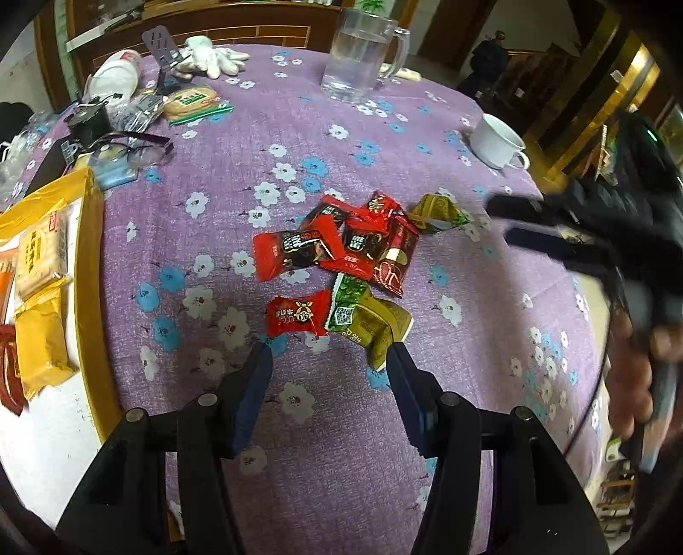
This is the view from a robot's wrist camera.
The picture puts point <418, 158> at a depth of 29.5 cm.
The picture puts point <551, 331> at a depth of 22.6 cm.
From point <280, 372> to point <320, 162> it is 20.2 cm.
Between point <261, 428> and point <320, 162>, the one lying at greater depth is point <320, 162>.
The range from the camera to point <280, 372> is 16.2 cm.
